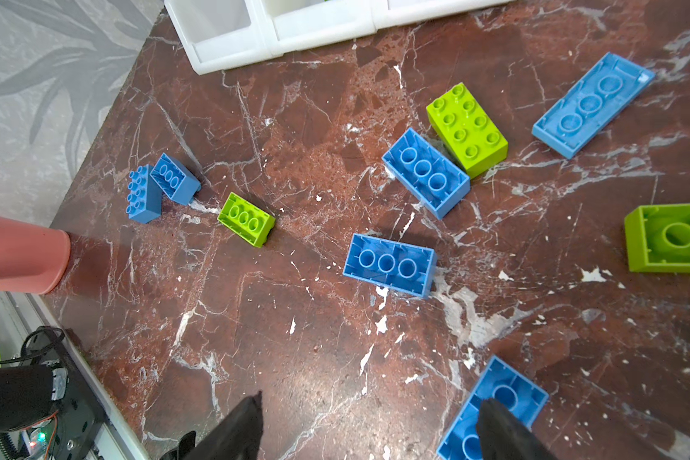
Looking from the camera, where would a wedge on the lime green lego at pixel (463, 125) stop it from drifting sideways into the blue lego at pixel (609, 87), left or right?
right
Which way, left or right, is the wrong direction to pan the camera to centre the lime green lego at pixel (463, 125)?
left
